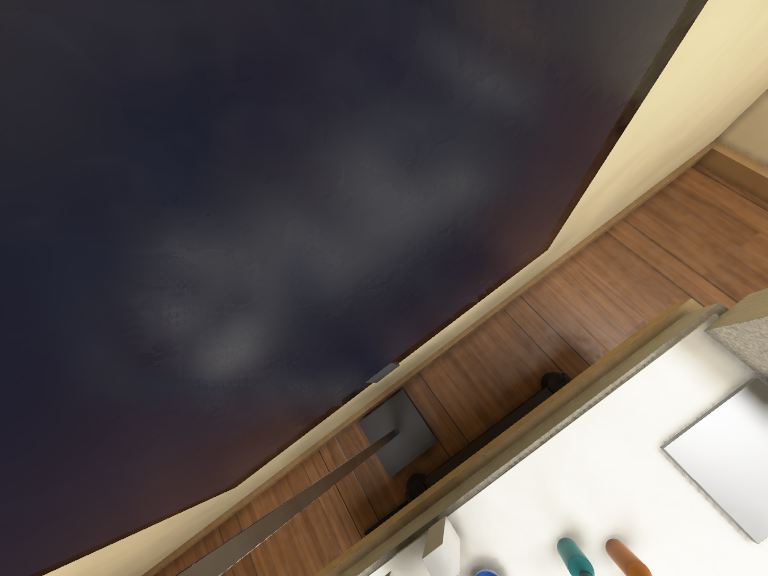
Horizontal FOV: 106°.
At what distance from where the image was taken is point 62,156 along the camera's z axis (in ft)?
0.42

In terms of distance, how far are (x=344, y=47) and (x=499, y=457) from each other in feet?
4.09

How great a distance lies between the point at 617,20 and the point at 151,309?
0.49 meters

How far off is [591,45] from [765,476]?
1.21m

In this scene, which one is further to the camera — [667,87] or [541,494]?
[541,494]

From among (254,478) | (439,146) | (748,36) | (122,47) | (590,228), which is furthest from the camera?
(590,228)

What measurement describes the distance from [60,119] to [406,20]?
178mm

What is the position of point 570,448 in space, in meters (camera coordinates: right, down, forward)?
(0.585, 0.504, 0.909)

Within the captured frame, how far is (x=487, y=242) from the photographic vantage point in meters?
0.56

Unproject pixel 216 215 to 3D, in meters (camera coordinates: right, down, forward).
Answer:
(-0.112, -0.048, 0.193)

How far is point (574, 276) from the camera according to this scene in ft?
6.12

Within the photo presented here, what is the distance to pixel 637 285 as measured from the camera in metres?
1.76

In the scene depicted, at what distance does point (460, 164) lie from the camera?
1.020ft

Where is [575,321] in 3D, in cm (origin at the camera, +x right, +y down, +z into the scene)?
(117.9, 20.6, 178.3)

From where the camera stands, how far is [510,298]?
5.886ft

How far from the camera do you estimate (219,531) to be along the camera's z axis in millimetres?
1919

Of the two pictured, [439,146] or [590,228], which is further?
[590,228]

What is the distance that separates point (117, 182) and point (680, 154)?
7.246 ft

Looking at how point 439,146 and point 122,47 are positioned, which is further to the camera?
point 439,146

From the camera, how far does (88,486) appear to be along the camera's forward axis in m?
0.38

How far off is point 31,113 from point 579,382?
4.525 ft

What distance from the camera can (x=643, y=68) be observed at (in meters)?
0.39

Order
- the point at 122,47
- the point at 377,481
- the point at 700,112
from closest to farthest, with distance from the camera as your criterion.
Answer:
the point at 122,47 → the point at 700,112 → the point at 377,481
